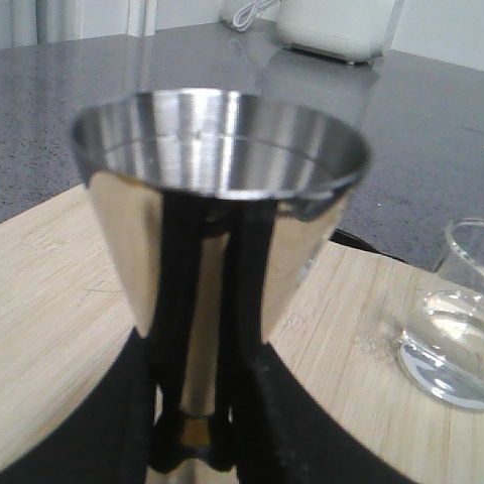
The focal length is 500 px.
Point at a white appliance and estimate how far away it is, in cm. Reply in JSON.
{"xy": [341, 29], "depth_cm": 87.8}
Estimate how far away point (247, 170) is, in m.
0.114
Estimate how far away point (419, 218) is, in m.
0.389
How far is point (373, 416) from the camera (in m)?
0.184
